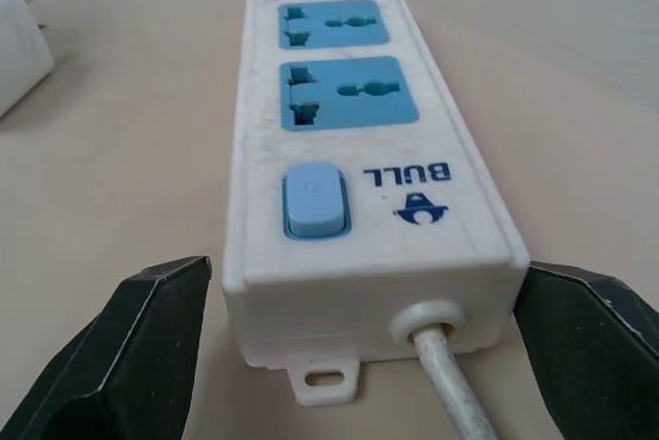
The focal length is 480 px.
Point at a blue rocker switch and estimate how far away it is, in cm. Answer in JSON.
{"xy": [315, 198], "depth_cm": 8.9}
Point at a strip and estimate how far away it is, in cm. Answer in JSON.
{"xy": [354, 136], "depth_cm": 10.6}
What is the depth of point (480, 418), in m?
0.086
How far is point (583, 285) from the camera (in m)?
0.074
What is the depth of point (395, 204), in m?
0.092
